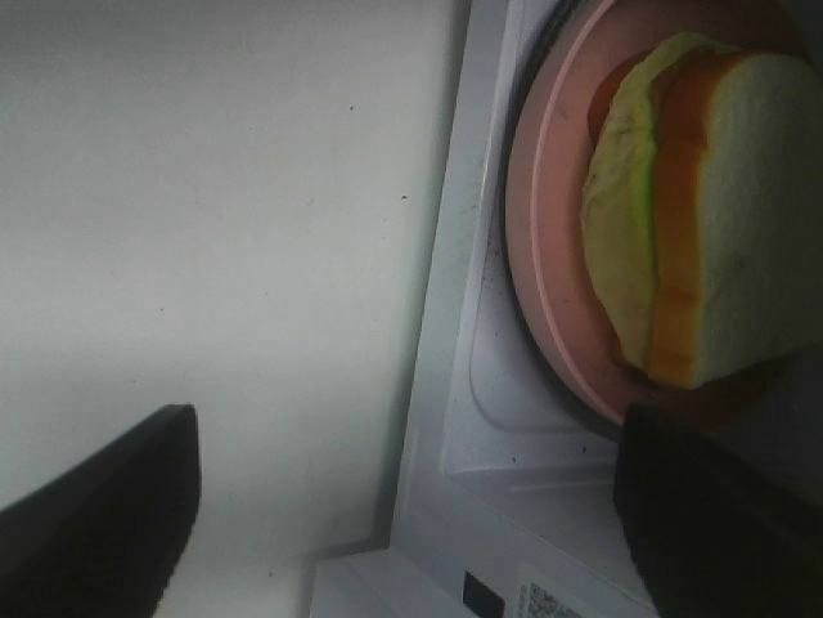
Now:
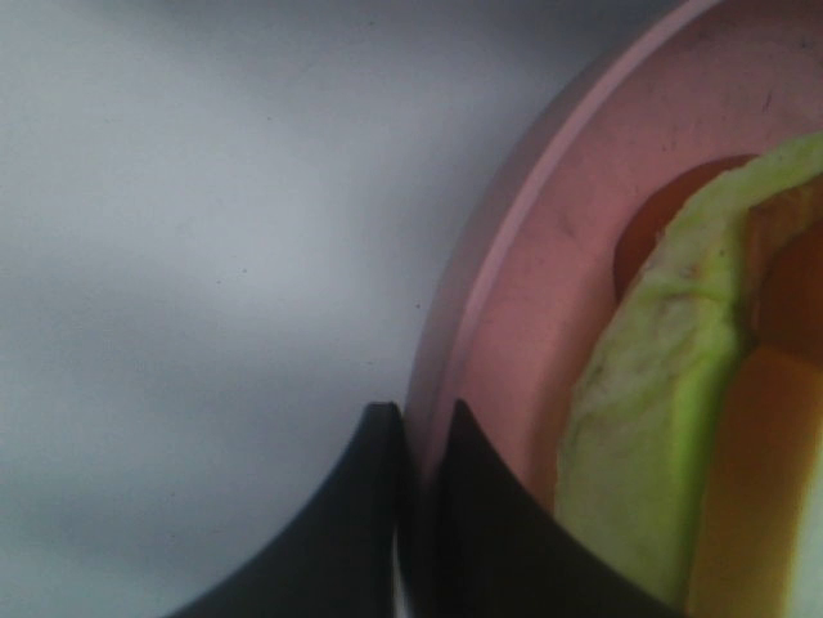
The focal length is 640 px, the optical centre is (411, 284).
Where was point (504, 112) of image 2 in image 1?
[177, 117]
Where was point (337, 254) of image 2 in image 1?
[60, 310]
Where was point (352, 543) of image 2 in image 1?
on the gripper
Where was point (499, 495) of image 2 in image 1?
on the gripper
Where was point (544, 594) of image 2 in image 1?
on the gripper
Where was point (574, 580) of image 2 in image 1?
on the gripper
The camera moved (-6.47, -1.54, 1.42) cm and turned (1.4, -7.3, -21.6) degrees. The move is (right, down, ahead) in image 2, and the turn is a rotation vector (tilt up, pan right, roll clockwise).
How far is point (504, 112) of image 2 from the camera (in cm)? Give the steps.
In image 1: (177, 117)
Lens distortion: small
With the camera's turn undone = (177, 117) rotated by (-1.4, 7.3, 21.6) degrees = (336, 81)
Parallax in x = 336 - 504 = -168 px
Pixels from centre = 336 - 411 = -75 px
Depth = (focal length × move right - pixels from centre × move ahead) / parallax = (640 × (-6.47) - (-75) × 1.42) / (-168) = (-4140.8 - (-106.5)) / (-168) = -4034.3 / (-168) = 24.0 cm
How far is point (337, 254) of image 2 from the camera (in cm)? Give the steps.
In image 1: (60, 310)
Lens distortion: small
With the camera's turn undone = (60, 310) rotated by (-1.4, 7.3, 21.6) degrees = (169, 215)
Parallax in x = 169 - 337 = -168 px
Pixels from centre = 169 - 411 = -242 px
Depth = (focal length × move right - pixels from centre × move ahead) / parallax = (640 × (-6.47) - (-242) × 1.42) / (-168) = (-4140.8 - (-343.64)) / (-168) = -3797.16 / (-168) = 22.6 cm
